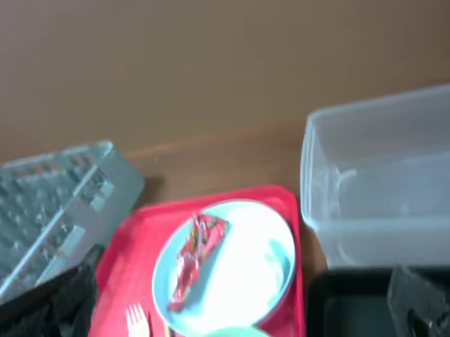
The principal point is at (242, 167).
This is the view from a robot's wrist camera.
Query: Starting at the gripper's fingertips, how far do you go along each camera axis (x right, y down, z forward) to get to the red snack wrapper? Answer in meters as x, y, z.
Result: (-0.046, 0.047, 0.332)
